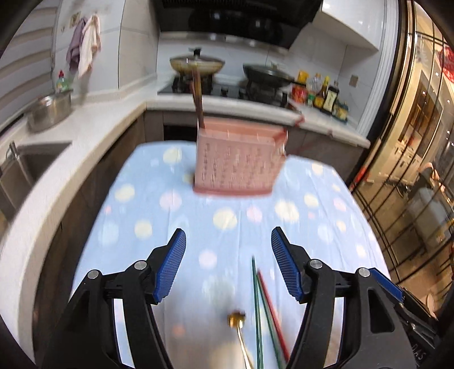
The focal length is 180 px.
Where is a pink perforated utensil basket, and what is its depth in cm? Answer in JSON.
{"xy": [240, 155], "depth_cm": 31.1}
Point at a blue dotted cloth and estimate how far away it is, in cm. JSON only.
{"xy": [150, 200], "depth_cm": 33.1}
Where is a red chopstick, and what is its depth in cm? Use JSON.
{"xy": [265, 291], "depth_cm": 23.7}
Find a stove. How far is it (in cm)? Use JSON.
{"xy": [256, 92], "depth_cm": 92.2}
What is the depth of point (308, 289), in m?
0.06
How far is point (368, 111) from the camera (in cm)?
80.2
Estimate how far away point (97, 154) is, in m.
0.36
